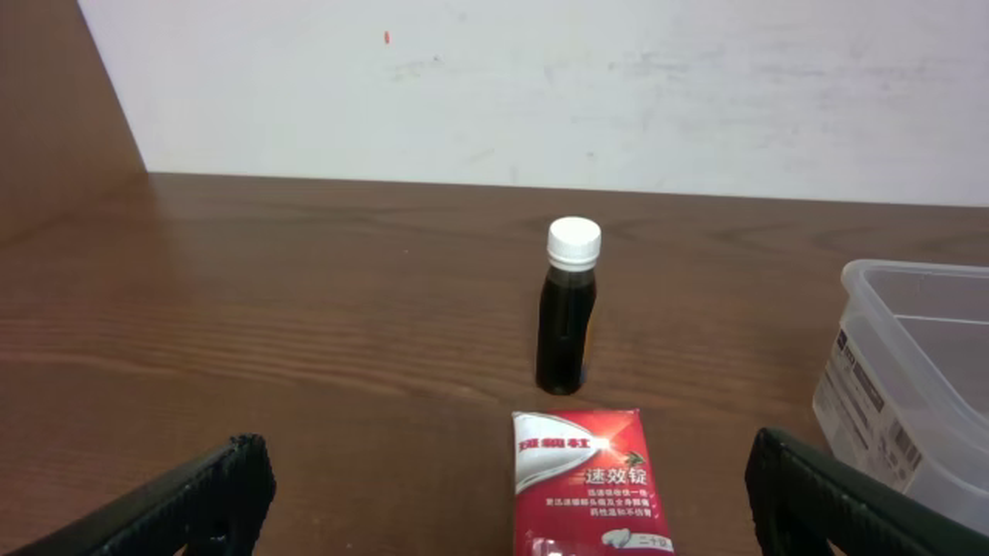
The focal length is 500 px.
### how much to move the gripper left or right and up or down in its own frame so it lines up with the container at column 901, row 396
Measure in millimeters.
In the tool frame, pointing the fingers straight at the container at column 901, row 396 calls for a shift of 186 mm right and 77 mm down.

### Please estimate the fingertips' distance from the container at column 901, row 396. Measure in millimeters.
The gap is 230 mm.

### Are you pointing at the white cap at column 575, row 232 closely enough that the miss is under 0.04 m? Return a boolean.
False

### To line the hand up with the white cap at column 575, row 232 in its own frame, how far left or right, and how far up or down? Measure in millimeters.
The gripper should go 43 mm right and 28 mm down.

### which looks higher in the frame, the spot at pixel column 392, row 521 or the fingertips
In the frame, the fingertips appear higher than the spot at pixel column 392, row 521.

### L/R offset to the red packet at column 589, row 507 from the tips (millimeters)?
41 mm right, more or less.

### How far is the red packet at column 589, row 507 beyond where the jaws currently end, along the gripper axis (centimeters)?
Roughly 8.6 cm ahead of the tips.

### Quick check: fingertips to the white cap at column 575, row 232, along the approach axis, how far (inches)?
Around 7.6 in forward.

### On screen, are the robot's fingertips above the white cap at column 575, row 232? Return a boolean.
False.

